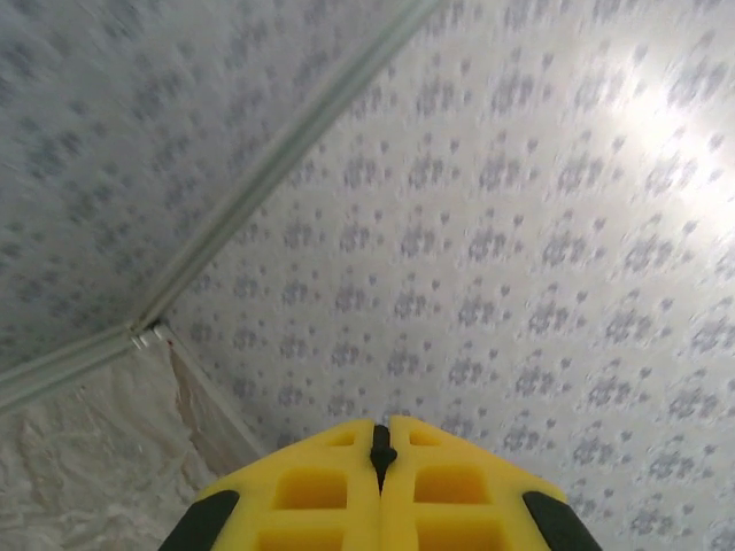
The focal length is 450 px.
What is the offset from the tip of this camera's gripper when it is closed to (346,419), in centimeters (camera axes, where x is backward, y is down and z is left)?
(-59.0, 18.2, 4.2)

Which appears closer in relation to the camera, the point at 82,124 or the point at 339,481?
the point at 339,481

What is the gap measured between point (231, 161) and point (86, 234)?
6.91 inches

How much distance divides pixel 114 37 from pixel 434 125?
0.342 m

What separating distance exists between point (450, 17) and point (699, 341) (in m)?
0.451

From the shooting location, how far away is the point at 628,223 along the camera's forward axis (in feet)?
1.594

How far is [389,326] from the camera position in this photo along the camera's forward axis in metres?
0.618

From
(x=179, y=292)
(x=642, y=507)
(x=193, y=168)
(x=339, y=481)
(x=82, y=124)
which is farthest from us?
(x=179, y=292)

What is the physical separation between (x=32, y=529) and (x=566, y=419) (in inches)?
24.22

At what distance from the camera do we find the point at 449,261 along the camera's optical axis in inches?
22.26

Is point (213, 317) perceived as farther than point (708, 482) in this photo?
Yes

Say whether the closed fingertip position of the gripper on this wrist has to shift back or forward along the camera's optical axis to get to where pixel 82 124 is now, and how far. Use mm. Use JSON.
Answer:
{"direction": "forward", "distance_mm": 231}

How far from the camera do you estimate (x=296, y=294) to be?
2.152 feet

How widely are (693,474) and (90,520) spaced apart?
2.314 ft

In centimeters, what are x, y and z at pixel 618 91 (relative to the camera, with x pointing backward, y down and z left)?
(-45.8, -19.0, -25.2)

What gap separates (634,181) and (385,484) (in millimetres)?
511

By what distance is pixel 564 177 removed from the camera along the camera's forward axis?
1.628 ft

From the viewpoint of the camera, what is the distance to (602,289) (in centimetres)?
51.3

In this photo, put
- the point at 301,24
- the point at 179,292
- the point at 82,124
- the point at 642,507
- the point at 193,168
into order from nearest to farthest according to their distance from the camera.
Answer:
1. the point at 82,124
2. the point at 301,24
3. the point at 193,168
4. the point at 642,507
5. the point at 179,292

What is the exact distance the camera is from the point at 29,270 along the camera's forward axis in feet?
1.396

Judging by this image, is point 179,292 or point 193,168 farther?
point 179,292

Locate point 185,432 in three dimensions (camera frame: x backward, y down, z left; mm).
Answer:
(-653, 228, 274)

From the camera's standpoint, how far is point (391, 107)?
21.29 inches

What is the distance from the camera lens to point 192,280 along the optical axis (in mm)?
711

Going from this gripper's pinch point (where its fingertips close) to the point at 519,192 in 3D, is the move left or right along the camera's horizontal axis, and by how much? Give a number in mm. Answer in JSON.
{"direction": "right", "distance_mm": 167}

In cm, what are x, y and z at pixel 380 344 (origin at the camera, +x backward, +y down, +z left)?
(-63.0, 9.6, -1.1)

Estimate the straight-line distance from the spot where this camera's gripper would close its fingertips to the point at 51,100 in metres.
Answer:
0.322
